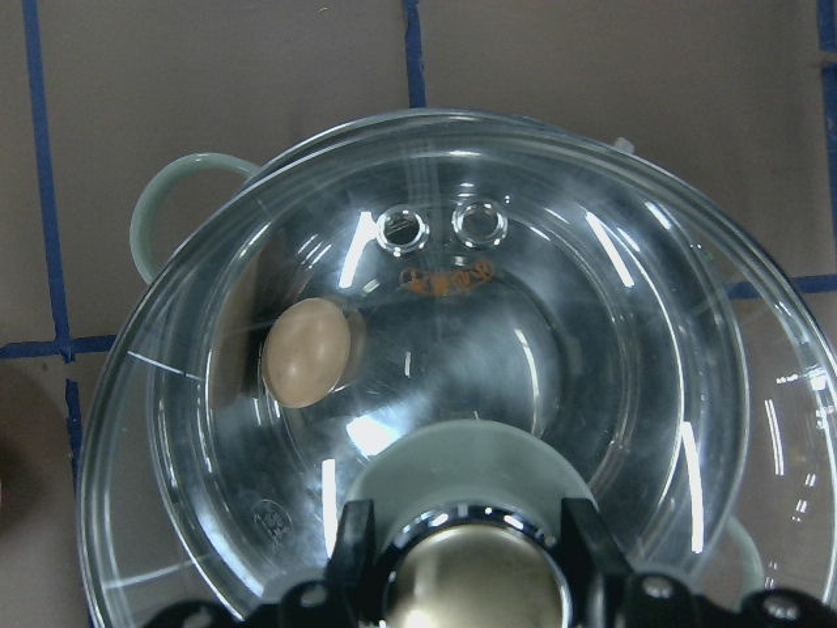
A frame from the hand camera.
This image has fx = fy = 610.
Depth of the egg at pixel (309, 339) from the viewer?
The camera sees the egg at pixel (309, 339) at a depth of 10.2 inches.

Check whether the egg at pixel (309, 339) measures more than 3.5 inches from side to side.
nope

